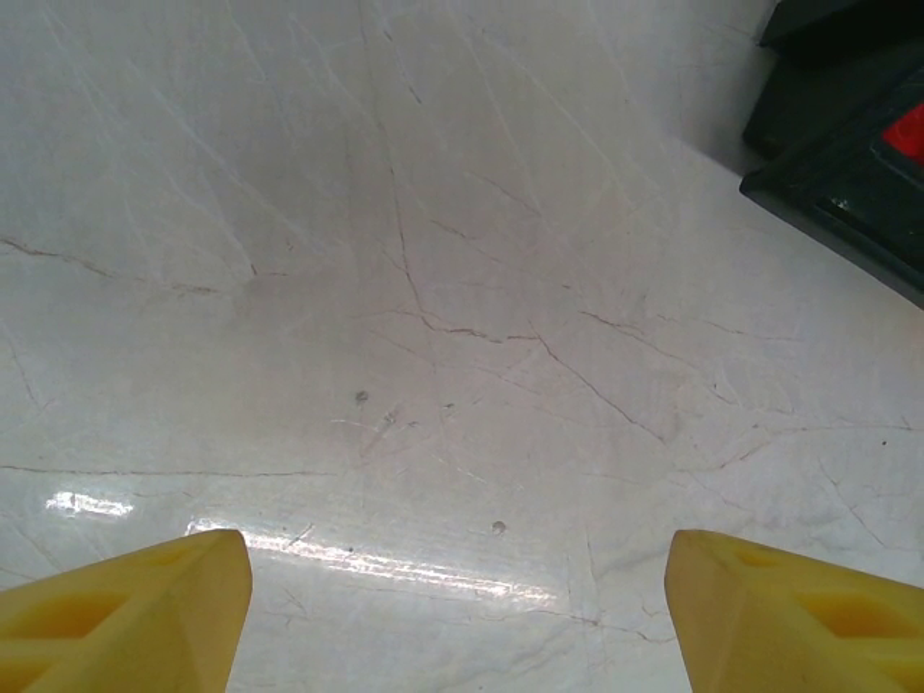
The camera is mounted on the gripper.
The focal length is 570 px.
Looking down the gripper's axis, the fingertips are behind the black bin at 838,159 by 72 mm.
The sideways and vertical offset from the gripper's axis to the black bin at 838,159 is 91 mm to the right and 54 mm up.
